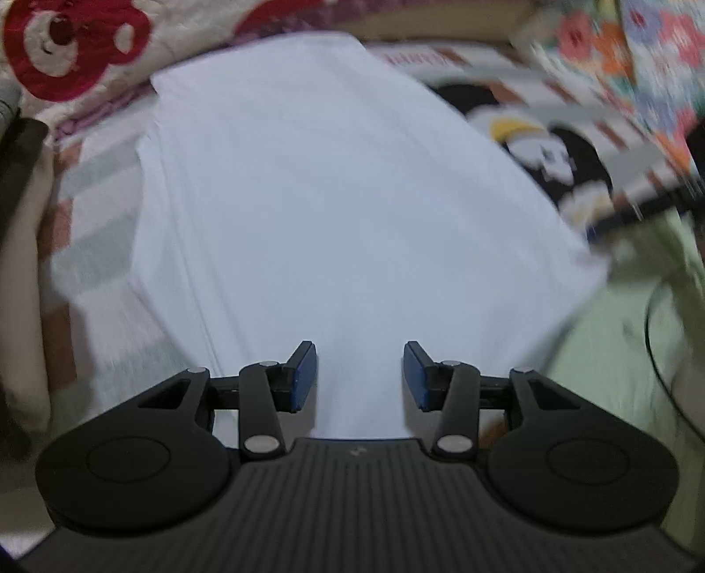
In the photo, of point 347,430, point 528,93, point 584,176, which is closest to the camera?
point 347,430

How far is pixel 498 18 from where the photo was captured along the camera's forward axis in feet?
1.562

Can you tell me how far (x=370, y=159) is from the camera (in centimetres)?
26.2

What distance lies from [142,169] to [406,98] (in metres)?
0.283

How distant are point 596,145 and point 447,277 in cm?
36.5

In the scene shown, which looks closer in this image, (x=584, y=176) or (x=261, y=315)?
(x=261, y=315)

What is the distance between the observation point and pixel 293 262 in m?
0.207

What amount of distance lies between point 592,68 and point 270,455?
95.9 cm

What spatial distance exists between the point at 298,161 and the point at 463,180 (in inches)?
5.39

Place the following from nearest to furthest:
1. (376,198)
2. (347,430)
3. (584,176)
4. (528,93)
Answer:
1. (347,430)
2. (376,198)
3. (584,176)
4. (528,93)

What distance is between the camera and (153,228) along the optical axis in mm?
214

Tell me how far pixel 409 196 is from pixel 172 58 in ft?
1.286

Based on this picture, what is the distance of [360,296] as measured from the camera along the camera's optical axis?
19.8cm

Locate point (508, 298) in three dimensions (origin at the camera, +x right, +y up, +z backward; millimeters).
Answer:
(102, -11, -203)

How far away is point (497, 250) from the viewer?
0.225 m

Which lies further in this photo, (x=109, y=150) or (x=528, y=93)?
(x=528, y=93)

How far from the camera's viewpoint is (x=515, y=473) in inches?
1.99

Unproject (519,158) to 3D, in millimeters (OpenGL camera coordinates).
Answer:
(169, 125, -291)

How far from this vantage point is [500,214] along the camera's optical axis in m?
0.244

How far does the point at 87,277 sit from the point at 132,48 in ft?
1.121

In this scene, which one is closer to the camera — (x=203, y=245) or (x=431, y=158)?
(x=203, y=245)

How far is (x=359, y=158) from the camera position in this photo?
26.1 cm

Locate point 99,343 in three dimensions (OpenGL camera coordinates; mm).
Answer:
(-161, -39, -164)
